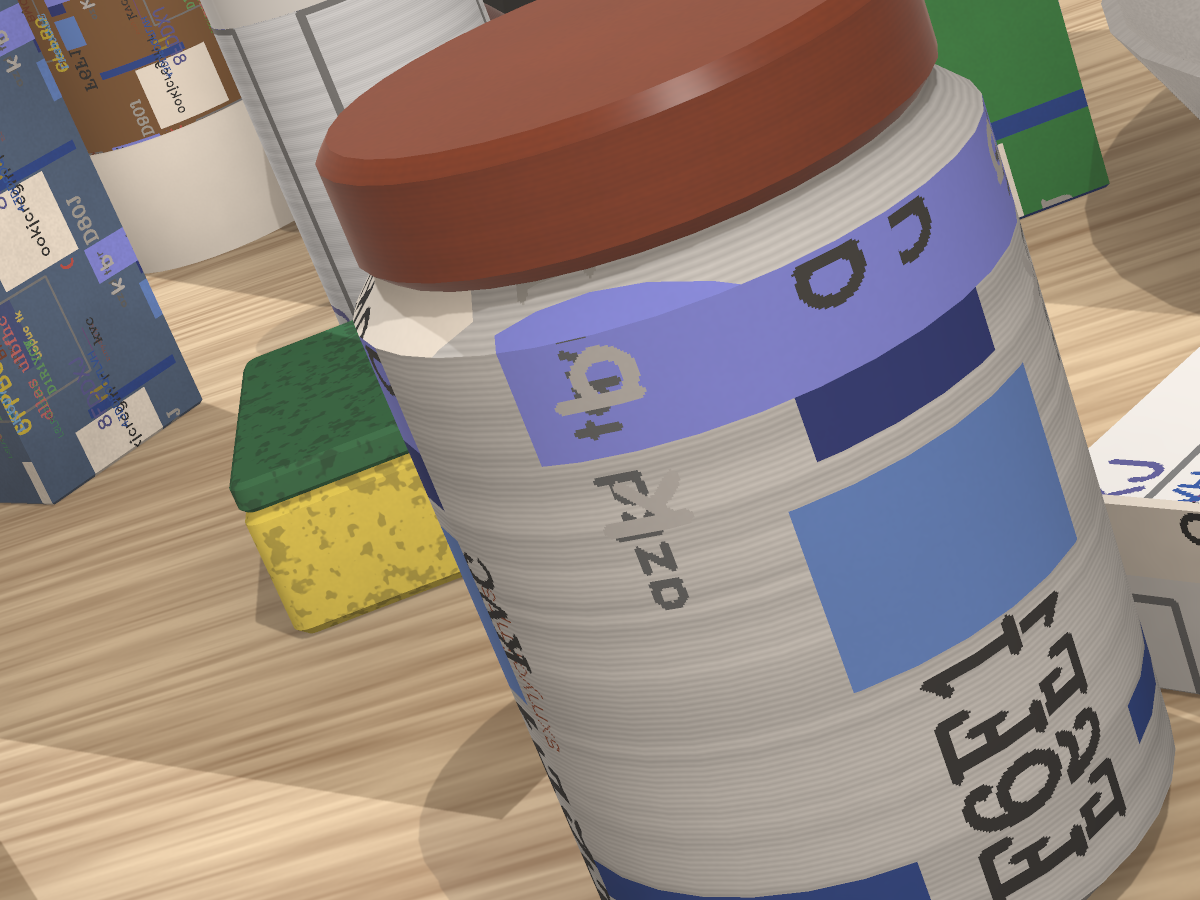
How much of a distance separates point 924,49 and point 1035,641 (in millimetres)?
64

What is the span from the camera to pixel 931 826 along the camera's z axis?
0.239 metres

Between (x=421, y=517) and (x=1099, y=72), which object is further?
(x=1099, y=72)

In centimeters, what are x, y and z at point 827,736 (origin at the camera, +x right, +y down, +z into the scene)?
(2.4, 3.0, 23.4)

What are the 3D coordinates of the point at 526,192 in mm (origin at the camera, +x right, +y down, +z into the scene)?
(-7, -25, 215)

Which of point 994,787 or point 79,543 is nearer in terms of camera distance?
point 994,787

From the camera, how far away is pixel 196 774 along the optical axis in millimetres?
368

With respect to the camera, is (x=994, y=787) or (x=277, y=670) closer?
(x=994, y=787)

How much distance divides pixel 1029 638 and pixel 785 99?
2.57 inches

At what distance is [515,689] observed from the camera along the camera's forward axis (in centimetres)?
25.8

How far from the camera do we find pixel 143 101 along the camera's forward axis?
659mm

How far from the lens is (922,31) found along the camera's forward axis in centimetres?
23.2

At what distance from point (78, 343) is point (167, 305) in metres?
0.124

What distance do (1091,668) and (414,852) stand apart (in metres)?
0.115

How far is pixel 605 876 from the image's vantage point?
0.263m

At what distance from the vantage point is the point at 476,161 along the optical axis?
21.6 cm

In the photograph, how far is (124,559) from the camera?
1.544 ft
